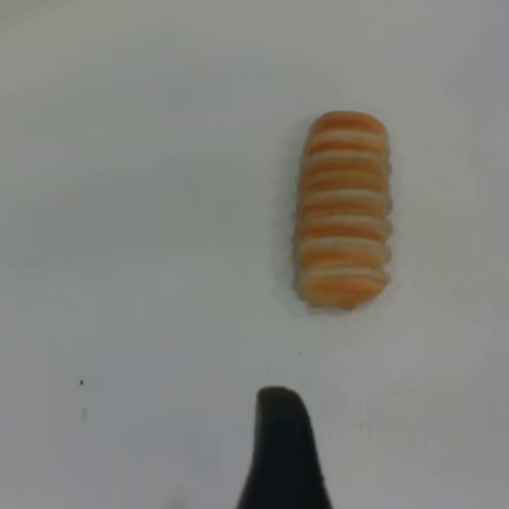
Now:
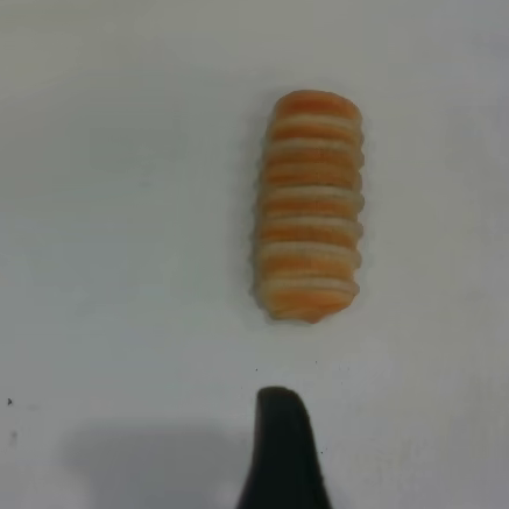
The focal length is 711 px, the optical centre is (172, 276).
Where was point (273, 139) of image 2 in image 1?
[309, 154]
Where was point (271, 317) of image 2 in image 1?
[311, 305]
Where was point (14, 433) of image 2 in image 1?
[84, 410]
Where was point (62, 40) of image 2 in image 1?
[125, 80]
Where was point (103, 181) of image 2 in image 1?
[160, 195]
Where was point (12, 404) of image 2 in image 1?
[82, 385]
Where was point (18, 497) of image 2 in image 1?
[87, 466]
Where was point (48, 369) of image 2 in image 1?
[113, 355]
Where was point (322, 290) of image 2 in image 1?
[354, 278]
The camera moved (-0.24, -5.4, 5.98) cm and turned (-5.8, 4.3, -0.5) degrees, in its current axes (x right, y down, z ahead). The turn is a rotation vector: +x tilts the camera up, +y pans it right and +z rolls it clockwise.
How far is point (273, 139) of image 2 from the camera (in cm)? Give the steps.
Same point in image 1: (309, 154)
Lens distortion: small
Corrected for the turn = (309, 154) rotated by (5.8, -4.3, 0.5) degrees = (258, 81)
Disparity in y = 81 - 139 = -58 px
Pixels from centre = 81 - 276 = -195 px
Depth = (focal length * move down - pixels from centre * move ahead) / disparity = (711 * (-5.4) - (-195) * 5.98) / (-58) = (-3839.4 - (-1166.1)) / (-58) = -2673.3 / (-58) = 46.1 cm
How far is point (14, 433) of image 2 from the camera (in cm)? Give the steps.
Same point in image 1: (84, 410)
Lens distortion: small
Corrected for the turn = (84, 410) rotated by (5.8, -4.3, 0.5) degrees = (30, 337)
Disparity in y = 337 - 433 = -96 px
Pixels from centre = 337 - 276 = 61 px
Depth = (focal length * move down - pixels from centre * move ahead) / disparity = (711 * (-5.4) - 61 * 5.98) / (-96) = (-3839.4 - 364.78) / (-96) = -4204.18 / (-96) = 43.8 cm
